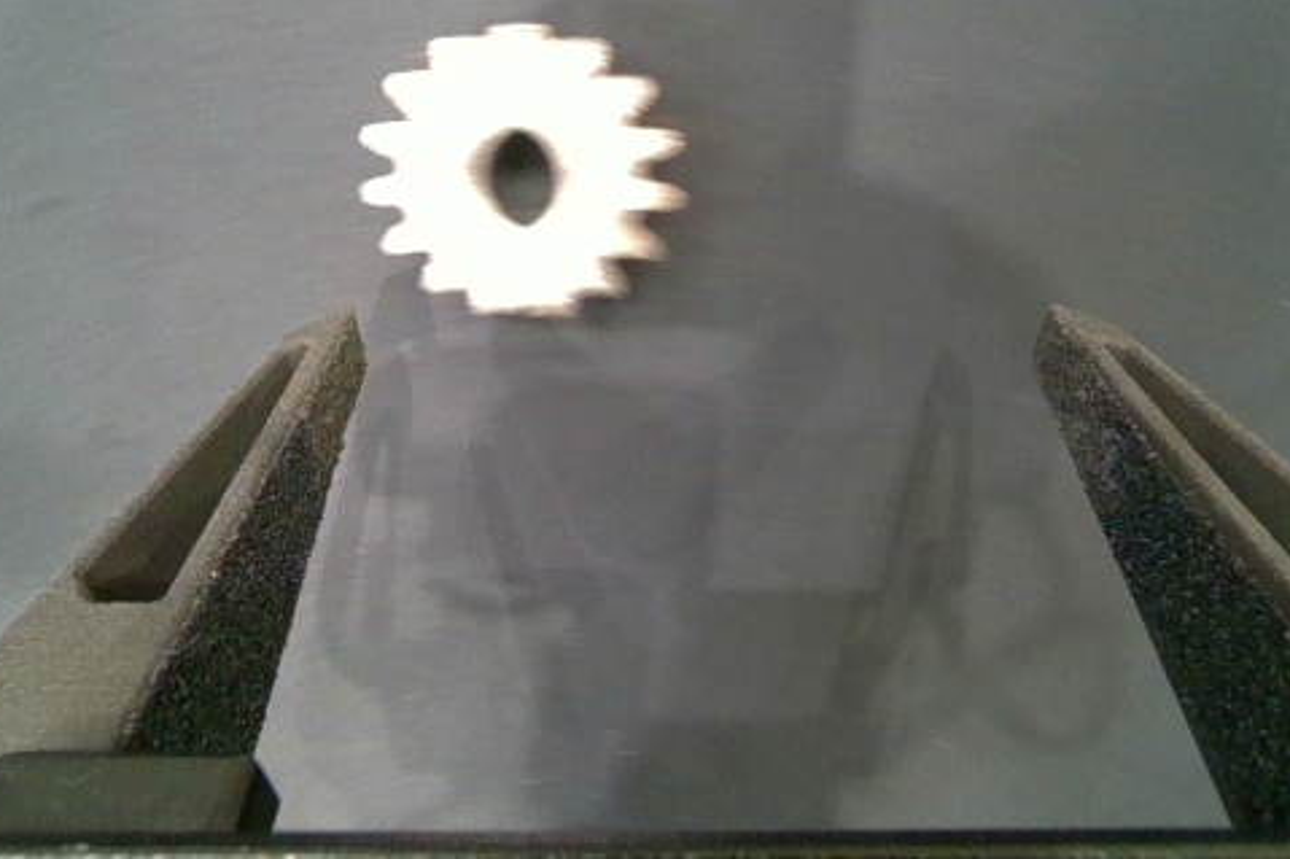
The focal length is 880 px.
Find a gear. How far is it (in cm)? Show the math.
Pixel: (513, 87)
Opposite edges: (523, 25), (523, 313)
Size in the image = 313 − 25 = 288 px
Actual size ≈ 4.2 cm
Depth = focal length × actual size ÷ size in the image = 880 × 4.2 ÷ 288 = 12.8 cm
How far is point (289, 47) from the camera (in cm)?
14.6
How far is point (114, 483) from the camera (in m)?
0.177
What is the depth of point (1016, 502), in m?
0.169
